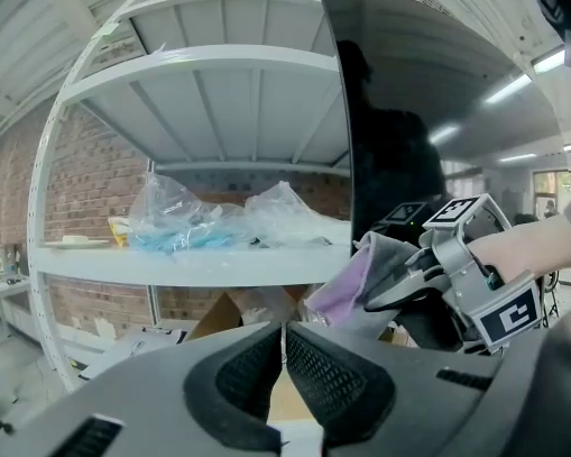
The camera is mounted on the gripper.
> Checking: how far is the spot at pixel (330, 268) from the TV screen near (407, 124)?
About 25 cm, straight-line.
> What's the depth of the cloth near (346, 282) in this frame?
Roughly 19 cm from the viewpoint.
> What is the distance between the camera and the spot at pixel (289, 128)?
Close to 60 cm.
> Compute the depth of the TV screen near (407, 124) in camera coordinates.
Roughly 20 cm.
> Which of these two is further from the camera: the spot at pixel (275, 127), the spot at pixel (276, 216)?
The spot at pixel (275, 127), I'd say.
